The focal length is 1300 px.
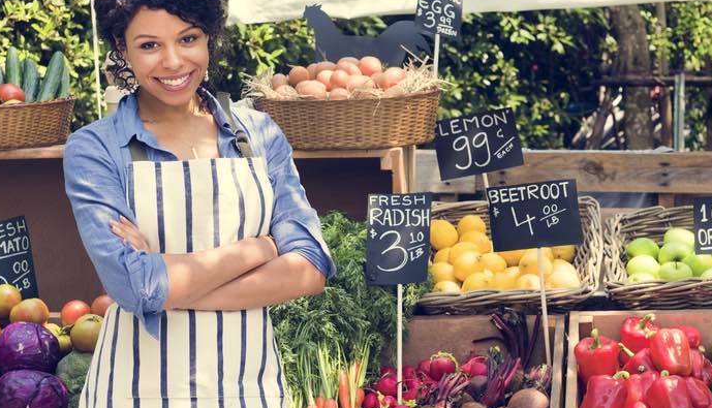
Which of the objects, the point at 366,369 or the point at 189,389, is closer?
the point at 189,389

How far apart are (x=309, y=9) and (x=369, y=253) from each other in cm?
129

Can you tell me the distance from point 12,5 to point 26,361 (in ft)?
8.39

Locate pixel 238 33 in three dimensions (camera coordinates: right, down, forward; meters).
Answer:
(-0.60, -0.87, 6.62)

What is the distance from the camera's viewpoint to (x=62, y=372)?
3.82 metres

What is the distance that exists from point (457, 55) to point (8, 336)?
12.7 ft

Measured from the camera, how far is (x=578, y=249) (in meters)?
4.51

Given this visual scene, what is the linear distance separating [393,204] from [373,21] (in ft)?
11.9

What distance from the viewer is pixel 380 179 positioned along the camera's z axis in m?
4.60

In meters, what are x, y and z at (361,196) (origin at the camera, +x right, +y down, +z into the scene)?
(0.02, -0.03, 4.61)

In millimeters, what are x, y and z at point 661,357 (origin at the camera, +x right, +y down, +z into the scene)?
(868, 438, 3658)

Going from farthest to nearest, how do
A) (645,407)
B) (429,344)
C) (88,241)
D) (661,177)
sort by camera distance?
(661,177) > (429,344) > (645,407) > (88,241)

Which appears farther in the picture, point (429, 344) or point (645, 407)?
point (429, 344)

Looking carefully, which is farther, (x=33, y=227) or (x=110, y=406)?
(x=33, y=227)

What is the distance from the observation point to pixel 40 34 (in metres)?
5.91

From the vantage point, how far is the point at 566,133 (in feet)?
25.9

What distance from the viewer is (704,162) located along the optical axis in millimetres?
5198

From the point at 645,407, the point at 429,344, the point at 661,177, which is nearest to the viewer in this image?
the point at 645,407

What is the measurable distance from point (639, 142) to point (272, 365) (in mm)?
5245

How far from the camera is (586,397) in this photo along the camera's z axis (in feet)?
11.6

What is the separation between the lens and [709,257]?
4.38 meters

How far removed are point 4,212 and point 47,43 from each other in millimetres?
1559

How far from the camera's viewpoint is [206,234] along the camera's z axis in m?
2.60
